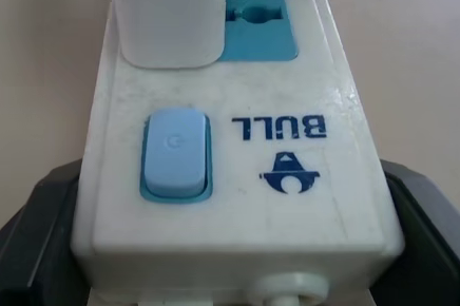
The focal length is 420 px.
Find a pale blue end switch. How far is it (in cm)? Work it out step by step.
Position in the image: (175, 153)
Endpoints: (145, 153), (206, 153)
Size in pixels = 206 - 145 = 61 px
Physical size ≈ 1.1 cm
Depth = focal length · physical size / size in pixels = 420 · 1.1 / 61 = 7.6 cm
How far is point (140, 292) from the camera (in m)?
0.082
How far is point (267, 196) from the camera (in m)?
0.074
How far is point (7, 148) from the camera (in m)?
0.116
